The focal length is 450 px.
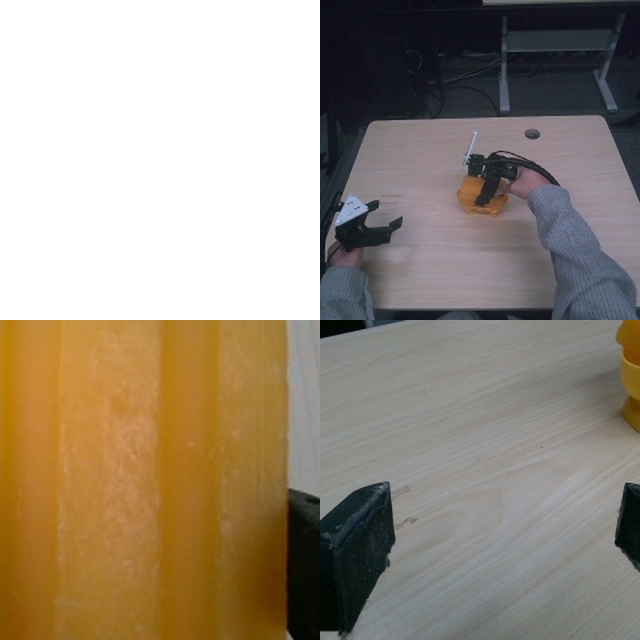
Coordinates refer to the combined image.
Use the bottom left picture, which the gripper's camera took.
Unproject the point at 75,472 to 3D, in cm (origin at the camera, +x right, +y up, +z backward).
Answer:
(-1.4, 0.1, -7.5)

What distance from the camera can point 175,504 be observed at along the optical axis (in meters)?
0.080

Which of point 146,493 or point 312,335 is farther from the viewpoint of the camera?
point 312,335

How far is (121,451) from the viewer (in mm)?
77

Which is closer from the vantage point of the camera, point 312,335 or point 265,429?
point 265,429

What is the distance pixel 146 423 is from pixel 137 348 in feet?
0.042

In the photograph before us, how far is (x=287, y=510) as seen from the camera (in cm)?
8.6

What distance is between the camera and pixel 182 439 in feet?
0.263

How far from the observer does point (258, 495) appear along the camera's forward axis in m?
0.084

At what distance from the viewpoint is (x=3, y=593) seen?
0.073 meters

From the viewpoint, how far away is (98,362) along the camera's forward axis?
0.250 feet

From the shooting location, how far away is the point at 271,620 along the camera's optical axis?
8.4 centimetres

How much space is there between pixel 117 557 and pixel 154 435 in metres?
0.022

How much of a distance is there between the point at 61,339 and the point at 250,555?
49mm

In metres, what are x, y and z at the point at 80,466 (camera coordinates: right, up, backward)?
(-0.013, 0.002, -0.075)
